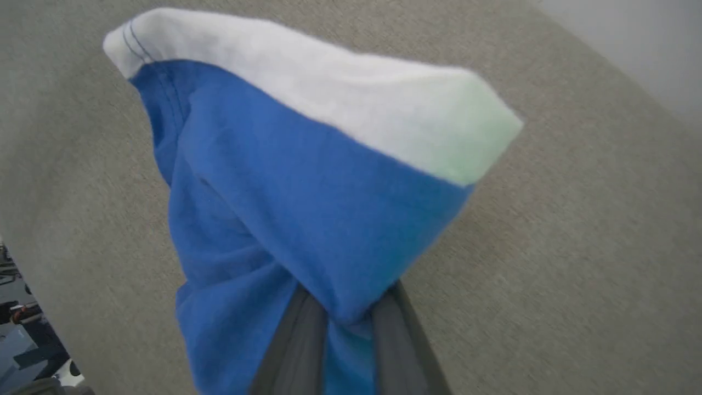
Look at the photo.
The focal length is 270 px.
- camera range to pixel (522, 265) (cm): 17
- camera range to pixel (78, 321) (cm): 18
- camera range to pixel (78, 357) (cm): 18
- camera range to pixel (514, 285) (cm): 16
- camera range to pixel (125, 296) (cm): 18
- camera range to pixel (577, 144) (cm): 19
